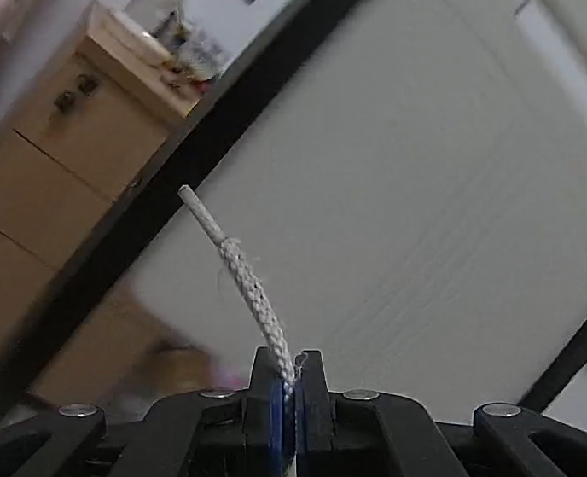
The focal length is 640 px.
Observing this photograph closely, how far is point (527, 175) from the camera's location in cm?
38.8

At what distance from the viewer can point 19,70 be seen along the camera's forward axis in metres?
1.188

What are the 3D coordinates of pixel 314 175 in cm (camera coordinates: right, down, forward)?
(1.1, -3.4, 34.3)

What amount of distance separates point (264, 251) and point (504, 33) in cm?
19.1

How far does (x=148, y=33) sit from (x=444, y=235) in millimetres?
909

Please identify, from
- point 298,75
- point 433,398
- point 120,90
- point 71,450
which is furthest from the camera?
point 120,90

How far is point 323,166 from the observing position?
343mm

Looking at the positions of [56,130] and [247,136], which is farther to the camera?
[56,130]

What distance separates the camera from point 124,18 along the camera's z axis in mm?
999

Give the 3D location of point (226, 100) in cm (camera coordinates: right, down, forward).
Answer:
(-3.3, -6.8, 30.9)

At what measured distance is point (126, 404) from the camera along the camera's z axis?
112.6 cm

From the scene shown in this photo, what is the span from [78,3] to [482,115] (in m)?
1.044

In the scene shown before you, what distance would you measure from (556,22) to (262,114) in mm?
199

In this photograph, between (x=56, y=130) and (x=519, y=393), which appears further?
(x=56, y=130)

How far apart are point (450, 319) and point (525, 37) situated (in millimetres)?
184

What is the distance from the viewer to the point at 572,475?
79 mm

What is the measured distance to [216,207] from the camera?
332mm

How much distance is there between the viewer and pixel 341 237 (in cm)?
36.0

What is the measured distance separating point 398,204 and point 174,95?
63.0cm

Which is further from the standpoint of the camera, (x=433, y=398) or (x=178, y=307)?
(x=433, y=398)

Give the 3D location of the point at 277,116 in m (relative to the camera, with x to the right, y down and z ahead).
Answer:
(-0.008, -0.063, 0.326)

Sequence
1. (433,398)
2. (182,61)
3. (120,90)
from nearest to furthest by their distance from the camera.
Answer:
(433,398), (120,90), (182,61)

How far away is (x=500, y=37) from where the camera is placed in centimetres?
35.1
